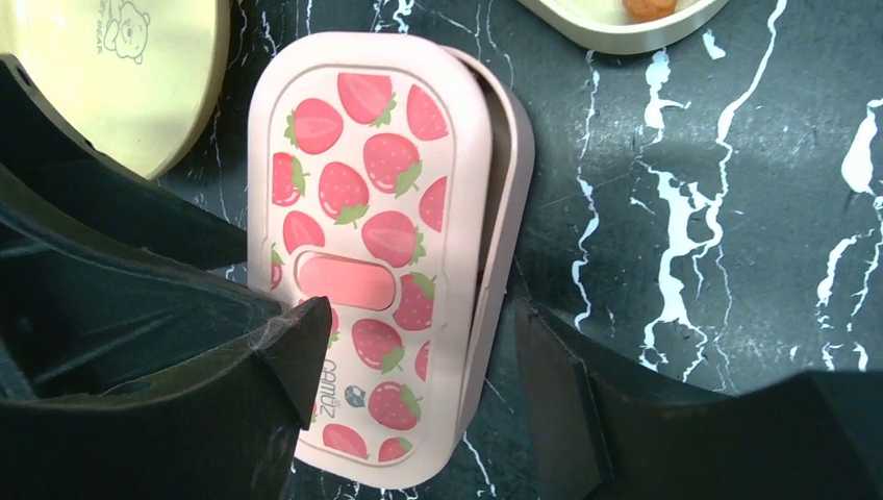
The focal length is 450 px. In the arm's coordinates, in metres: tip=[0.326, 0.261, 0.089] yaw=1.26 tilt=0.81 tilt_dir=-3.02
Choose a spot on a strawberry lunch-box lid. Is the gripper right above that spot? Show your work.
Strawberry lunch-box lid: pixel (364, 240)
Where the gripper would land: (445, 293)
Offset right in the image ≈ -0.033 m
Offset up in the image ≈ 0.019 m
Image right, in the arm's axes = (cos(yaw), sin(yaw)) = (cos(1.26), sin(1.26)) = (0.306, 0.952)
Image up, in the arm's axes = (-sin(yaw), cos(yaw)) = (-0.952, 0.306)
Move = offset right × image right + offset up × image up = -0.033 × (0.306, 0.952) + 0.019 × (-0.952, 0.306) = (-0.028, -0.026) m
New position = tip + move = (0.326, 0.261) + (-0.028, -0.026) = (0.298, 0.235) m
Distance to move = √((-0.028)² + (-0.026)²) = 0.038 m
Lined up (within 0.02 m)? 0.038 ≥ 0.02, so no
